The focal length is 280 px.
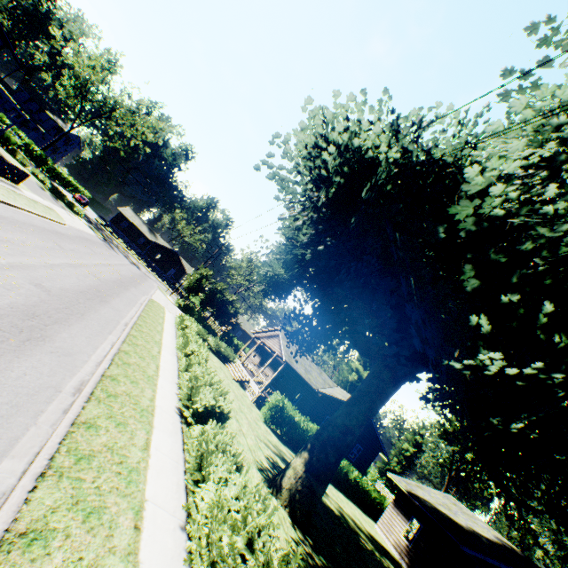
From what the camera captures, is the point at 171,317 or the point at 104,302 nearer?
the point at 104,302

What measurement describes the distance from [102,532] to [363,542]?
17007 millimetres

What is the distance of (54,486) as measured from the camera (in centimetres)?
434

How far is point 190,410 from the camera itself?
10.8 m

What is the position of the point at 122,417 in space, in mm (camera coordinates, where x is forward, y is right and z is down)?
(7223, -4119, 3397)

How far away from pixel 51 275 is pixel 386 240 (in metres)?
13.3

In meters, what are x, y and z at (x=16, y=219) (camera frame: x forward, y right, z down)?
(14.40, -13.57, -3.26)

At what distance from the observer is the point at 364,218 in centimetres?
866

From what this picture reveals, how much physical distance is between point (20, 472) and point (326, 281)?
1060cm

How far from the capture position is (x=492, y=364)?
23.9ft

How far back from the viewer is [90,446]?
18.3 ft

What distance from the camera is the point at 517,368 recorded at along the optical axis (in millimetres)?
6617

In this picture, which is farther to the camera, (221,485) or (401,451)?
(401,451)

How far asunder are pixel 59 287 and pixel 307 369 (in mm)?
21464

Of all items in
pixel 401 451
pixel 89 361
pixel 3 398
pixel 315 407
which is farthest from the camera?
pixel 401 451

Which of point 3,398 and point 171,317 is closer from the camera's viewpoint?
point 3,398

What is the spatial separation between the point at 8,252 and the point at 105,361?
5792 millimetres

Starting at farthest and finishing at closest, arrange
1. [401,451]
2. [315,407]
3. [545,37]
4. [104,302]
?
[401,451] > [315,407] > [104,302] > [545,37]

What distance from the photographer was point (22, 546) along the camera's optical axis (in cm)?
342

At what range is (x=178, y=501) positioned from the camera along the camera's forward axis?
6293 millimetres

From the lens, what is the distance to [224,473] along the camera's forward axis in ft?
23.7

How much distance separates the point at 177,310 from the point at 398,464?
179 ft

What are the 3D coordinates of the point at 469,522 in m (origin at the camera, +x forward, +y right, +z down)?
(19.84, 12.93, 16.65)
